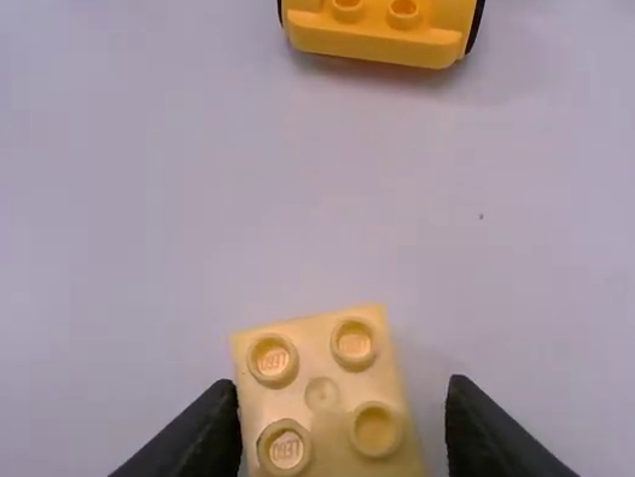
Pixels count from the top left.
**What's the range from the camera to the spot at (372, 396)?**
8.8 centimetres

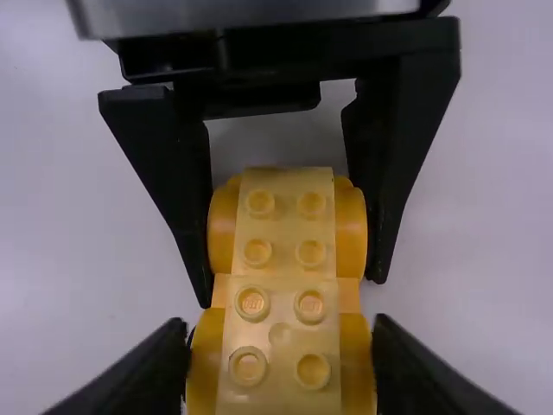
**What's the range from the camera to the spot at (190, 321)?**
13.1 centimetres

